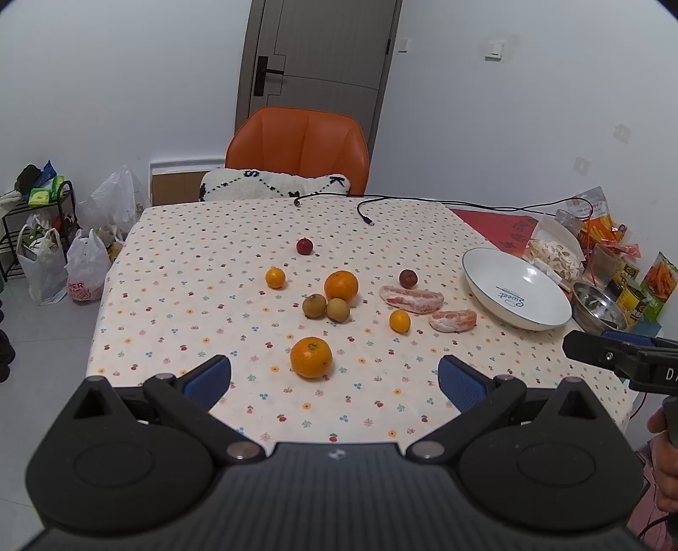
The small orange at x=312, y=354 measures 3.8 cm across.
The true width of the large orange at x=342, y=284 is 4.0 cm.
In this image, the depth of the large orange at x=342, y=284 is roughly 37.2 cm.
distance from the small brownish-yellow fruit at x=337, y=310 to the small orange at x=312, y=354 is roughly 8.6 cm
